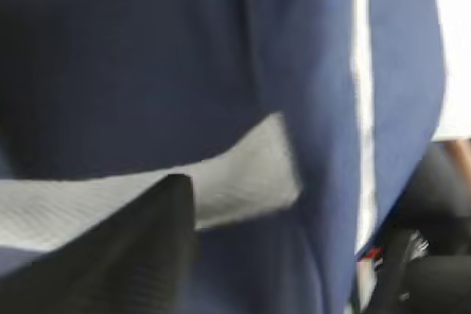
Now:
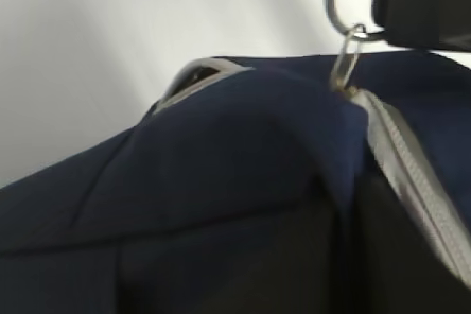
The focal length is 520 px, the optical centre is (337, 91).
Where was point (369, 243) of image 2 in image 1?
on the gripper
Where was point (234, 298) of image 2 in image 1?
on the gripper
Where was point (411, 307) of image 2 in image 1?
on the gripper
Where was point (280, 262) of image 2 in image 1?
on the gripper
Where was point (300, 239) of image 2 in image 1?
on the gripper
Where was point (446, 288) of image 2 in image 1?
on the gripper
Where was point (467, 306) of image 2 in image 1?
on the gripper
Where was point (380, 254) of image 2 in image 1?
on the gripper
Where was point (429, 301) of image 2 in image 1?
on the gripper
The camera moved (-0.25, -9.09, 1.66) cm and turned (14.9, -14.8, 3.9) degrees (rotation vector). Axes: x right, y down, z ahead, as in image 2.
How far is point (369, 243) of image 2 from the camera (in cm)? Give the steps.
Match in image 1: it moves with the camera, so can't triangulate
Depth ≈ 8.8 cm
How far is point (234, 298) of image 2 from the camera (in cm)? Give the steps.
Match in image 1: it moves with the camera, so can't triangulate
Depth ≈ 6.9 cm
